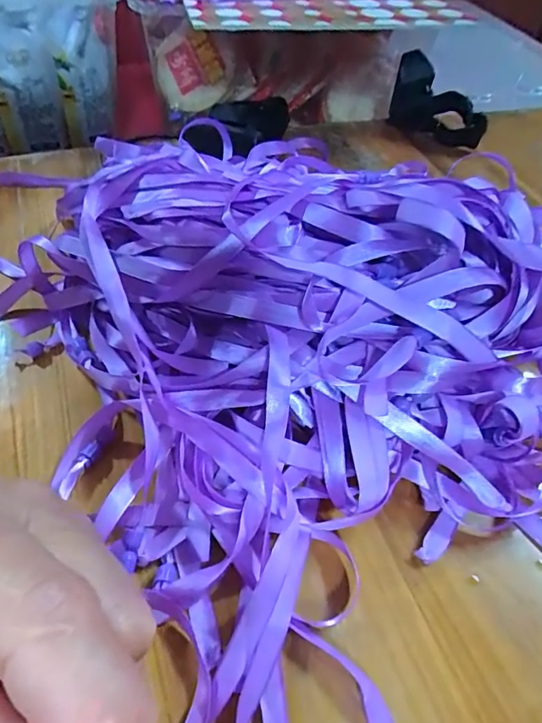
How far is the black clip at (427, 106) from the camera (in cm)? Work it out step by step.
Edge pixels: (394, 86), (487, 120)
True size ≈ 9.5 cm
Size in pixels = √((487 − 394)² + (120 − 86)²) = 99 px
Focal length ≈ 480 px
Distance from the camera = focal length × true size / size in pixels = 480 × 9.5 / 99 = 46.1 cm
